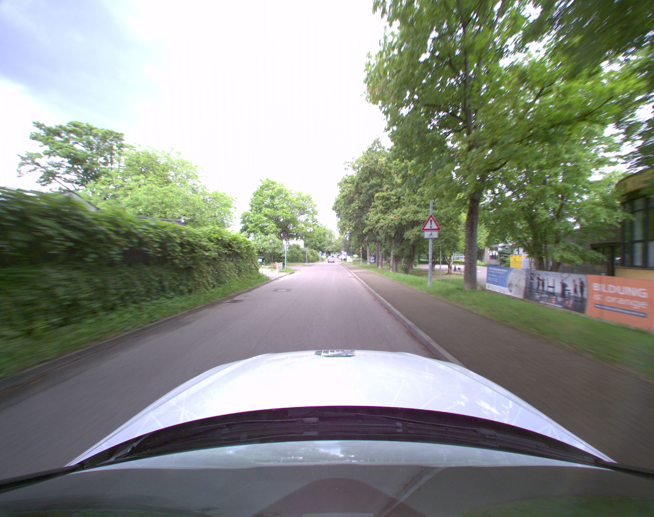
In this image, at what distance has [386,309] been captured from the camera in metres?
7.22

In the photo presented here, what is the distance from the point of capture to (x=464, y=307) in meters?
6.57

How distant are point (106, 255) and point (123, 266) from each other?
1.95ft

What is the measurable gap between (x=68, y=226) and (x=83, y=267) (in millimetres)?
890

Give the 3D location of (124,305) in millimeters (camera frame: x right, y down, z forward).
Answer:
(-4789, 1093, 5655)

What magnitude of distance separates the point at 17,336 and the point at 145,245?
3.34m

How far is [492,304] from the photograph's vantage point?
21.7ft

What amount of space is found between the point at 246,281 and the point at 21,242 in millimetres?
7881

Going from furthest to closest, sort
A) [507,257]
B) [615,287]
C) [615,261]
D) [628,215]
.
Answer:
[507,257] > [615,261] > [628,215] > [615,287]

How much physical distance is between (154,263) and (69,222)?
255 cm

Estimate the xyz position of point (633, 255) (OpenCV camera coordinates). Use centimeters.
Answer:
(1503, -6, 1219)

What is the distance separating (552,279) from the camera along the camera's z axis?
12.6m

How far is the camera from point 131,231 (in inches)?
229

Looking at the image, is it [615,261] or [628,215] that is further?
[615,261]

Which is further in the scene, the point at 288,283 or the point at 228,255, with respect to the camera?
the point at 288,283

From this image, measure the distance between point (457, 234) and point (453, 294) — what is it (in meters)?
29.5

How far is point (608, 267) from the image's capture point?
51.9 feet

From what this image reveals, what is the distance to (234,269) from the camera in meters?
11.8

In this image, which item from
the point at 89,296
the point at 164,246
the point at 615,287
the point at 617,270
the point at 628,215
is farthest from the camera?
the point at 617,270

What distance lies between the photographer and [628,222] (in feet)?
40.3

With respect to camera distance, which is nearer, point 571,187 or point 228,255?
point 228,255

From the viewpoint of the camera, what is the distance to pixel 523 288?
1449cm

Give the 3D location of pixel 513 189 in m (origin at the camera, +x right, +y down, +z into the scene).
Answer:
(11.15, -4.09, 15.01)
